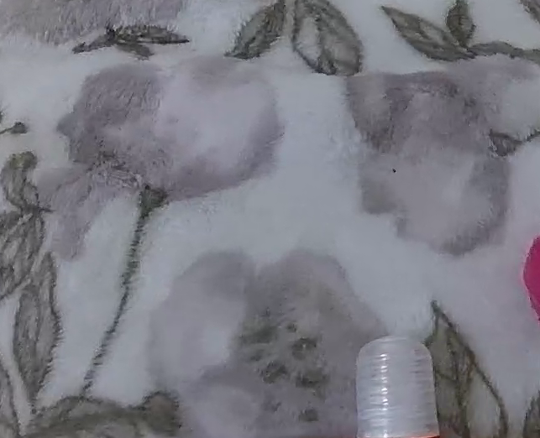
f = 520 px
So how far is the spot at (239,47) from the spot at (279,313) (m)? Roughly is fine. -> Estimated: 0.08 meters.
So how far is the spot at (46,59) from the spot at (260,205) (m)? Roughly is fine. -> Estimated: 0.09 meters.
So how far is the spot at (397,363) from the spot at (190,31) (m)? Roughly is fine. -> Estimated: 0.12 meters.
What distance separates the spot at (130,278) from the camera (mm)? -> 134 millimeters or so.
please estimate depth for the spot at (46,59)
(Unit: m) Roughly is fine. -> It's 0.16 meters away.
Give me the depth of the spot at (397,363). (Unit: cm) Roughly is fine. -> Approximately 11 centimeters.
